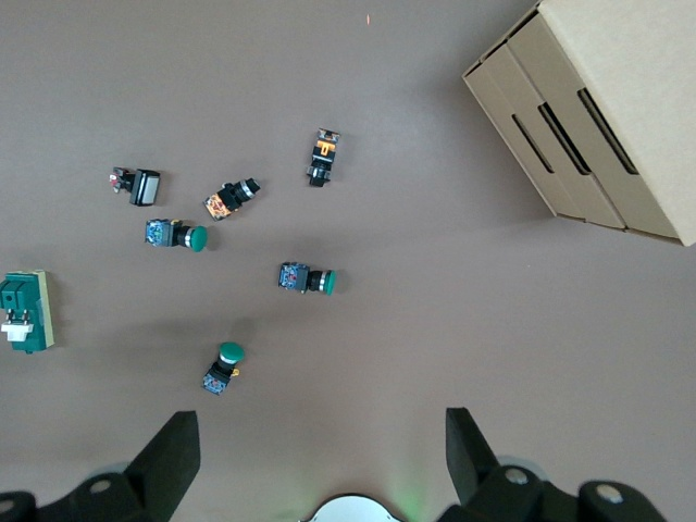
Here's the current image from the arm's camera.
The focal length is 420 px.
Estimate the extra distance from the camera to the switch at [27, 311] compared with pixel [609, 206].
17.4 cm.
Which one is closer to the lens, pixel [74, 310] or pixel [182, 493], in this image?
Pixel [182, 493].
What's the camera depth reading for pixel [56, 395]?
68.3 cm.
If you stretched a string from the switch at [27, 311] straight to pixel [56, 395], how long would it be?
16.2 cm.
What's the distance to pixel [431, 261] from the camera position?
62.8 cm.
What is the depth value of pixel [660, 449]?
69.0 cm.
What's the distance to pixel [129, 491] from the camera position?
10.2 cm.
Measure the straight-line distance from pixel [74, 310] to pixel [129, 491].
66.7 cm.
